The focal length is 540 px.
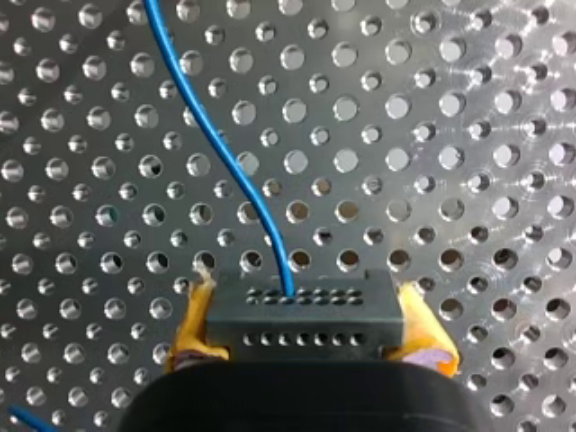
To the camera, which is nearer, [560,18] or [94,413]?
[560,18]

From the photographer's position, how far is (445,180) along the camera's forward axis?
210 mm

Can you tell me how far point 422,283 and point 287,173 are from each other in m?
0.071

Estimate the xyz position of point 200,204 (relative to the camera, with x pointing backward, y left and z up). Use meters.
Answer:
(-0.224, 0.036, 0.005)

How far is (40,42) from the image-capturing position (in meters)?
0.224

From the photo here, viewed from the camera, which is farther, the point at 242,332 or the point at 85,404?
the point at 85,404

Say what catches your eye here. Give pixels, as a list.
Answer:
- blue cable [218,143]
- black connector [303,315]

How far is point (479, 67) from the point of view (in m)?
0.204

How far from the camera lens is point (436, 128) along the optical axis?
8.20 inches

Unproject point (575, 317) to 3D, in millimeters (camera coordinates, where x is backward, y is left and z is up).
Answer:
(-210, -112, -40)

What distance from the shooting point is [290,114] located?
21.6 cm

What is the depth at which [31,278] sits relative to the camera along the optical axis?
9.31 inches

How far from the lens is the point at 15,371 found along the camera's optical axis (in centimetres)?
24.6

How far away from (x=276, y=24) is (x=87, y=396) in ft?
0.588

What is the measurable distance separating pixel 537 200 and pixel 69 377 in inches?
8.25

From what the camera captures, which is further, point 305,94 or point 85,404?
point 85,404

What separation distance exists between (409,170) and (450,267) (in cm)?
4.3

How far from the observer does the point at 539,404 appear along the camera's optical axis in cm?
21.6
